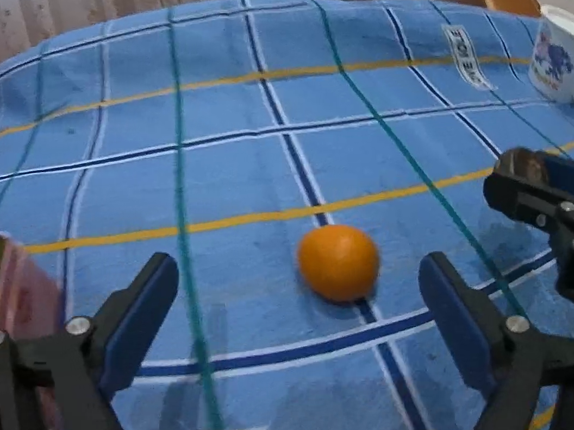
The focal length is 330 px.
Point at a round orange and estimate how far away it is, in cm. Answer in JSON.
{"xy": [338, 270], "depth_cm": 13.5}
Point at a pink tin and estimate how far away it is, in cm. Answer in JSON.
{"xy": [30, 284], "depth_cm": 11.4}
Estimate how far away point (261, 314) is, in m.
0.14
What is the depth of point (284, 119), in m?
0.25
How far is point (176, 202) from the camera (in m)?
0.19
